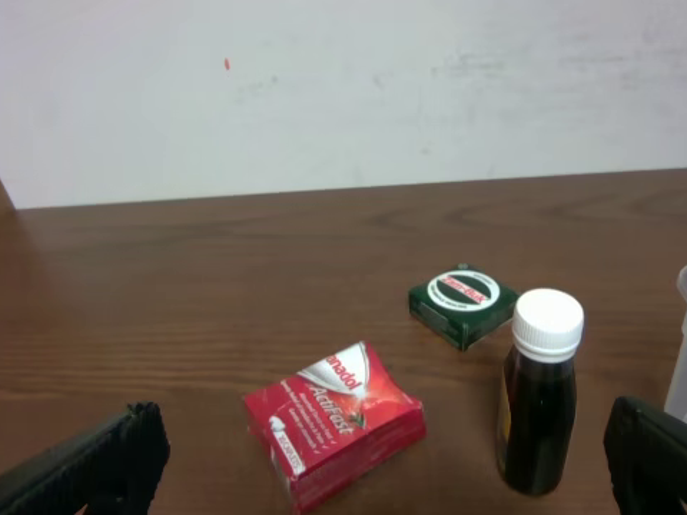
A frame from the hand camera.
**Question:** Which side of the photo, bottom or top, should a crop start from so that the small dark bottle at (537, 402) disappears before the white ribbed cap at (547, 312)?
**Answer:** Bottom

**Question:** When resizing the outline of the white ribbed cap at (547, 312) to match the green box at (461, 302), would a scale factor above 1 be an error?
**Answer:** No

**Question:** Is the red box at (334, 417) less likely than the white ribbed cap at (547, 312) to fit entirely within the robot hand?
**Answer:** Yes

